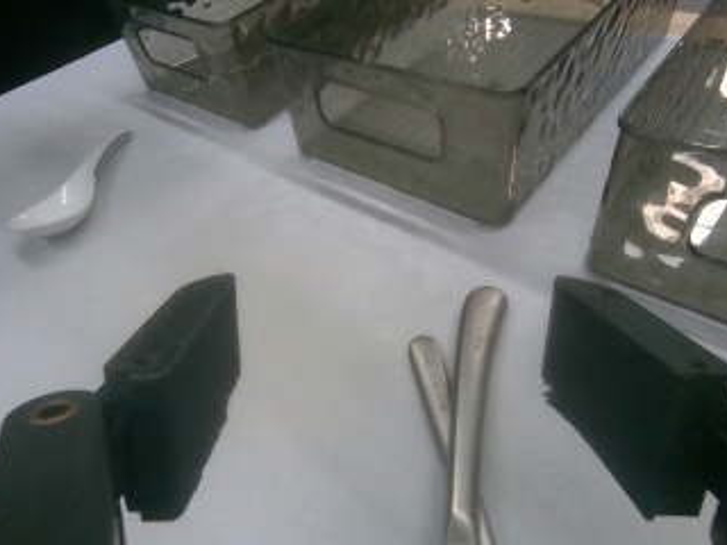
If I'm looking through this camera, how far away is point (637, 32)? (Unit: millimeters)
310 mm

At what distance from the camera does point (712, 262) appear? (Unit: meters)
0.192 m

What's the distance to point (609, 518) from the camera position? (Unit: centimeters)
16.4 cm

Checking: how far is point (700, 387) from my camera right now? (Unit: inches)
2.7 in

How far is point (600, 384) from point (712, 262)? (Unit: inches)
5.6 in

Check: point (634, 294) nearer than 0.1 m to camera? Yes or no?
No

